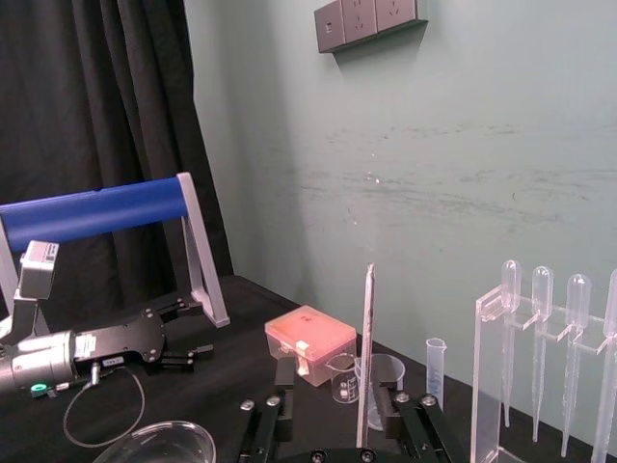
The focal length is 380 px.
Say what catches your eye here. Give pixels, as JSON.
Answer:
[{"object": "thermometer", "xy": [366, 358]}]

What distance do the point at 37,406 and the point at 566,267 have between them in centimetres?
82.2

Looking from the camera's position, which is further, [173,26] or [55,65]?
[55,65]

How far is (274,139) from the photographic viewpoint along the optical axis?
3.762ft

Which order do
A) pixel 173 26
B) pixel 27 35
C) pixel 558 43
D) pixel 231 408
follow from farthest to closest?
pixel 27 35 > pixel 173 26 > pixel 558 43 > pixel 231 408

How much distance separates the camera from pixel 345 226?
3.270 ft

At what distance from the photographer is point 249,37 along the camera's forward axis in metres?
1.11

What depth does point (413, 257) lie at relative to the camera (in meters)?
0.84

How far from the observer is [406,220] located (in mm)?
831

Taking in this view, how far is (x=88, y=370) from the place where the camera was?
1.415 ft

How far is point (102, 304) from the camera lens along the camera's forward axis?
117.6 cm

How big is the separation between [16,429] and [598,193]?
2.815ft

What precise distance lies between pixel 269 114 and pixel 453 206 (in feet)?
2.13

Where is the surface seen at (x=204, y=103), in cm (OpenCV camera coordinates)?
(-41.0, -51.2, 144.6)

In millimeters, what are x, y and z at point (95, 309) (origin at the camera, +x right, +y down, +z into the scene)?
(-677, 224, 1179)

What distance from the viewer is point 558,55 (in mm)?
533

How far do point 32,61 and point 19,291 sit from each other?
3.342 ft

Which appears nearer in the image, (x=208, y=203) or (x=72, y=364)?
(x=72, y=364)
